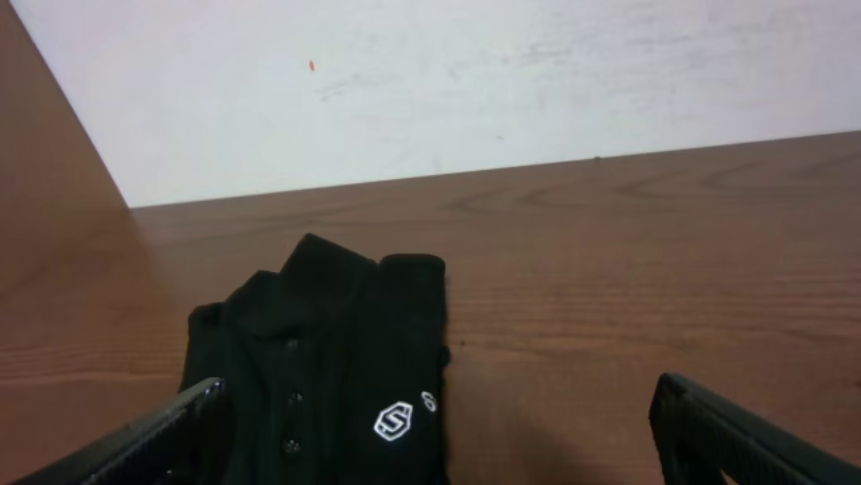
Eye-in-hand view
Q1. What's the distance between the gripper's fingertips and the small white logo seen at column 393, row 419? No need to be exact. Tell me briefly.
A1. The small white logo seen at column 393, row 419 is 6 inches away.

